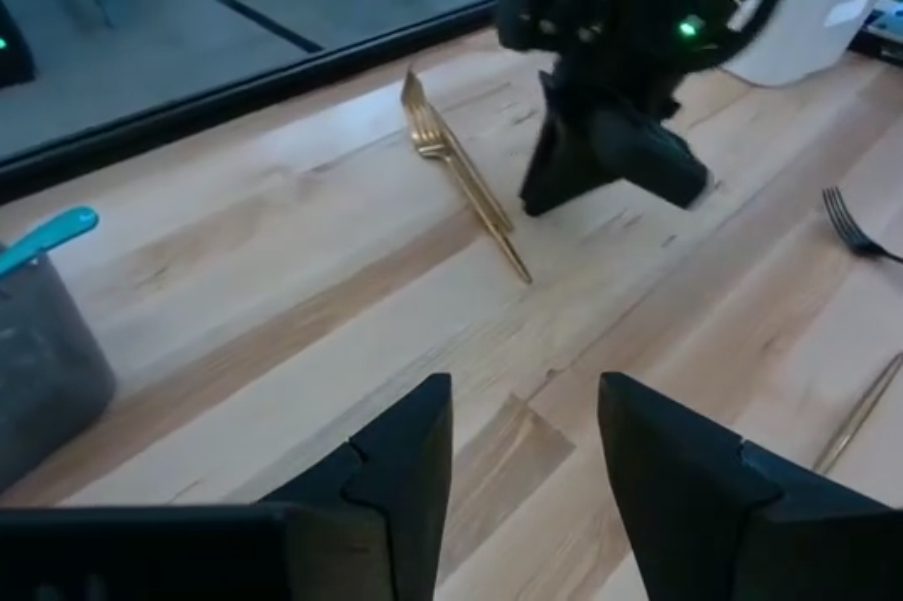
### Relative to the gold utensil at x=848, y=430, is the gripper on the right or the left in this photo?
1: right
2: left
2: left

### Which side of the frame should the fork at x=863, y=246 be slid toward to align with the gripper?
1: right
2: left
2: left

### If the camera-carrying gripper advances 10 cm, do the fingertips travel past the point even with the gold utensil at x=848, y=430?
1: Yes
2: No
2: No

